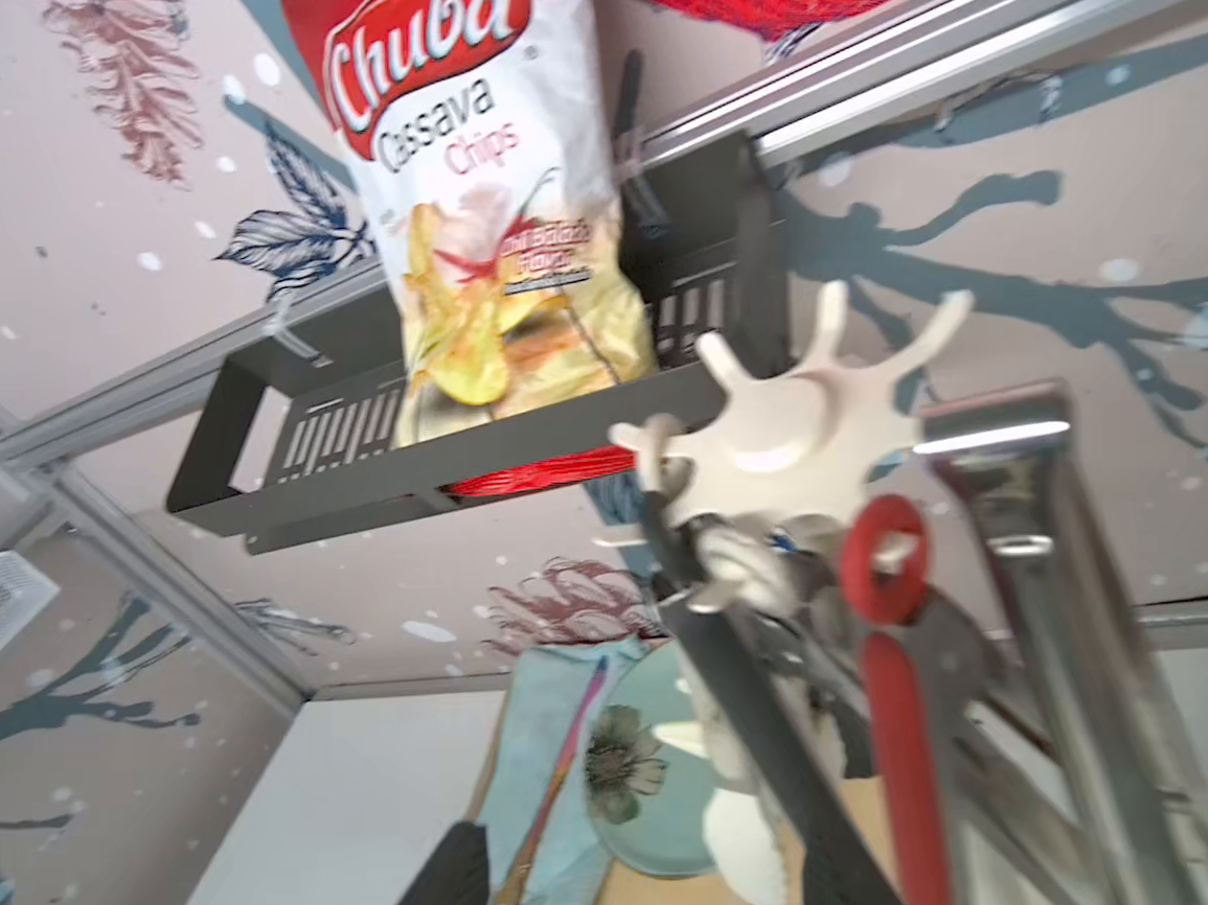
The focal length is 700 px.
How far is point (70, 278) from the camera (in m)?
0.586
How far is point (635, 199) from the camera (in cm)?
36.0
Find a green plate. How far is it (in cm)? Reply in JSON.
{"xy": [652, 784], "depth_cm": 57.3}
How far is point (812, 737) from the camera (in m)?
0.185
